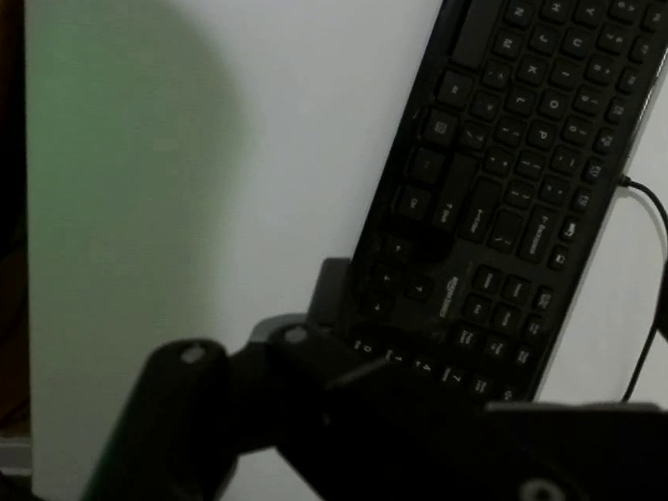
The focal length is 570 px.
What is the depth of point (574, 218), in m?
0.342
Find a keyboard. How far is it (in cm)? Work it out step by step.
Pixel: (558, 23)
Edge pixels: (409, 98), (616, 180)
Apparent span = sqrt((616 - 409)^2 + (180 - 98)^2) = 223 px
Real span: about 13.1 cm
Depth = focal length * real span / apparent span = 570 * 13.1 / 223 = 33.5 cm
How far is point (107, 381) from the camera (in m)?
0.354
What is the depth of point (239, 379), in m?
0.110
